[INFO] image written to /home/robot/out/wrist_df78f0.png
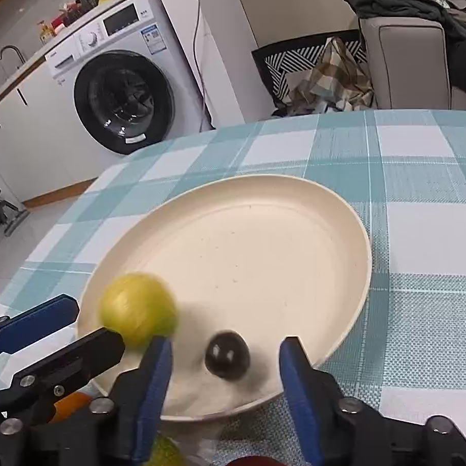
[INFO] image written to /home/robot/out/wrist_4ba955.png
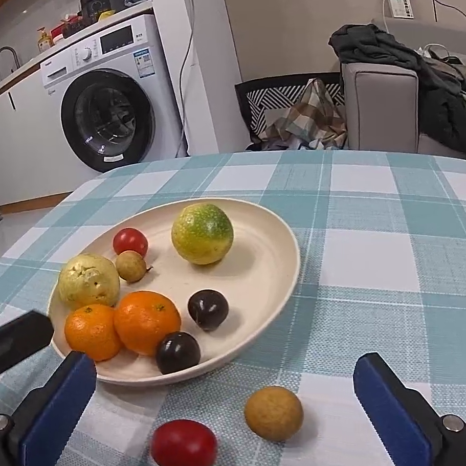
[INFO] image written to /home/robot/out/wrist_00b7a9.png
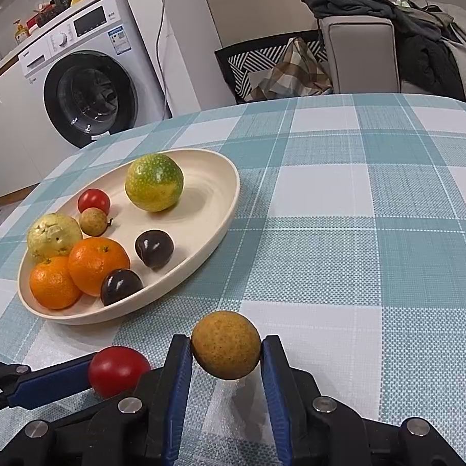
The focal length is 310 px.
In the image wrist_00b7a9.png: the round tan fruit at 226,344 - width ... 26 millimeters
